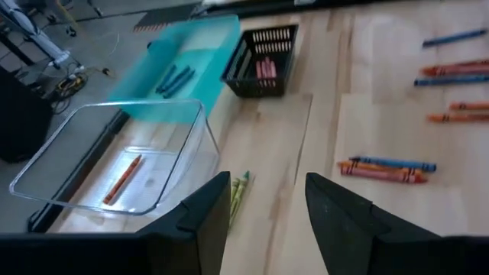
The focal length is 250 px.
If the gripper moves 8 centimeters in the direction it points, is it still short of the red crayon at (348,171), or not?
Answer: Yes.
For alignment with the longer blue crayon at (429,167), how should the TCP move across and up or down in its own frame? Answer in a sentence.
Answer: The sideways and vertical offset from the gripper's axis to the longer blue crayon at (429,167) is 19.7 centimeters to the right and 7.0 centimeters down.
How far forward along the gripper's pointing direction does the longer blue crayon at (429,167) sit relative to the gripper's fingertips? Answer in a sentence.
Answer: The gripper's remaining advance to be level with the longer blue crayon at (429,167) is 15.6 centimeters.
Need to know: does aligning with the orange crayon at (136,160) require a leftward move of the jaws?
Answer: Yes.
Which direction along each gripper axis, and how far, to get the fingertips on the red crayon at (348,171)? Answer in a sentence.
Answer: Using the gripper's own axes, the move from the fingertips to the red crayon at (348,171) is 11.5 centimeters to the right, 8.5 centimeters down and 17.6 centimeters forward.
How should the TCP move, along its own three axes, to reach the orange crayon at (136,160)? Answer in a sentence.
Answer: In the gripper frame, the offset from the fingertips to the orange crayon at (136,160) is 19.7 centimeters to the left, 12.0 centimeters down and 28.1 centimeters forward.
